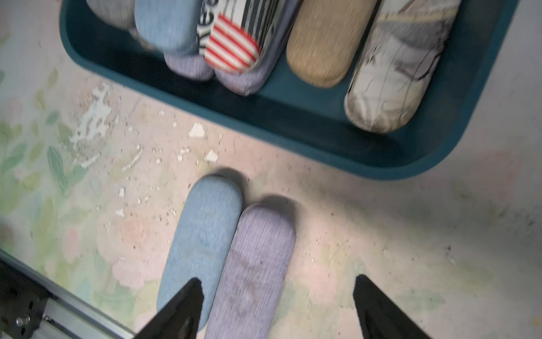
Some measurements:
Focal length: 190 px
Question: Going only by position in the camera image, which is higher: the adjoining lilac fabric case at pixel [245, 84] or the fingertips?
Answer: the adjoining lilac fabric case at pixel [245, 84]

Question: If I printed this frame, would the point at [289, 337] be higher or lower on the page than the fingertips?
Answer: lower

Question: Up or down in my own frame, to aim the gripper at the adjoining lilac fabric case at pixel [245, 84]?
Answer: up

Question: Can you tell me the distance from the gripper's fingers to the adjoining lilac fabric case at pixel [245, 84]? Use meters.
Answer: 0.165

